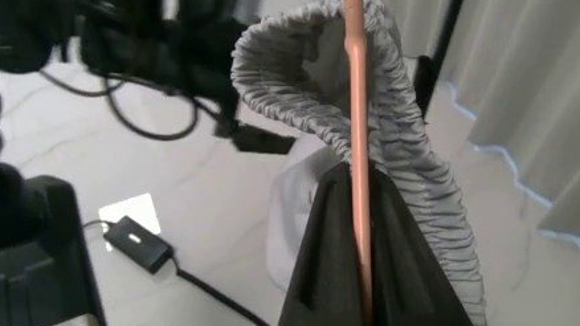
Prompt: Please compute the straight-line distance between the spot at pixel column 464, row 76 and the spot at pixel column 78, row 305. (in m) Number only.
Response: 1.43

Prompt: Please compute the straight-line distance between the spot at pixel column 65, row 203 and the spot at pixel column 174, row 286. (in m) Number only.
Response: 0.75

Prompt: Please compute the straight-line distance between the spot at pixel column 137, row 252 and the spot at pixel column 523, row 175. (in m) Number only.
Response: 1.27

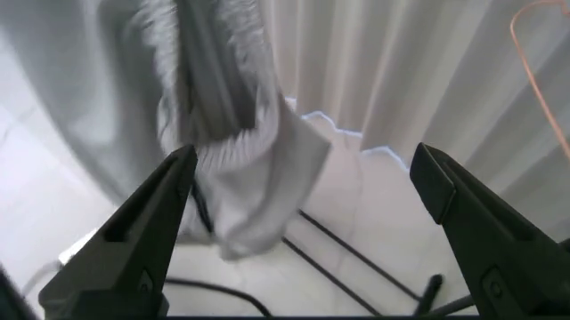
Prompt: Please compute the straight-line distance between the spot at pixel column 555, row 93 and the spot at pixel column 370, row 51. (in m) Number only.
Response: 0.60

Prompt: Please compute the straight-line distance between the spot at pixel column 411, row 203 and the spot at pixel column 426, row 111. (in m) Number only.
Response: 0.41

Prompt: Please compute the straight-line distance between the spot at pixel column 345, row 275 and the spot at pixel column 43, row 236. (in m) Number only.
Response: 1.25

